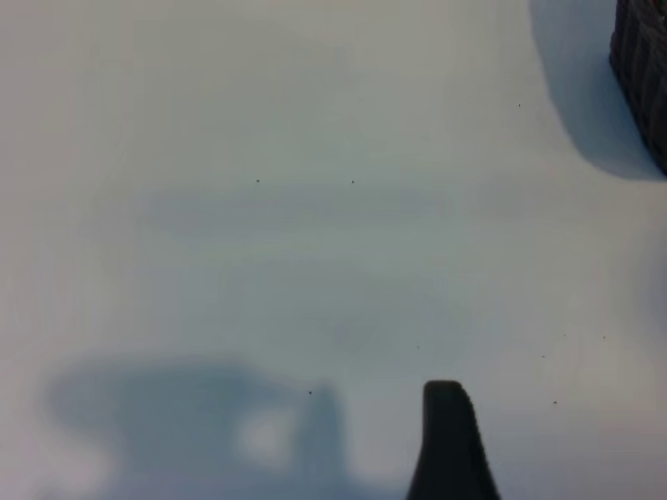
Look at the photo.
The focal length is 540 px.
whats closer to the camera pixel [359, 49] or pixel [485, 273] Pixel [485, 273].
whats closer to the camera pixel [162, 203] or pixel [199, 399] Pixel [199, 399].
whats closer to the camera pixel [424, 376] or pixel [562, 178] Pixel [424, 376].
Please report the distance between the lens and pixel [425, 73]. Approximately 44.2cm.
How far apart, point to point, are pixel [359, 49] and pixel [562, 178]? Approximately 19.5cm.
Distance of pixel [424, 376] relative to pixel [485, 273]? Approximately 8.2cm.
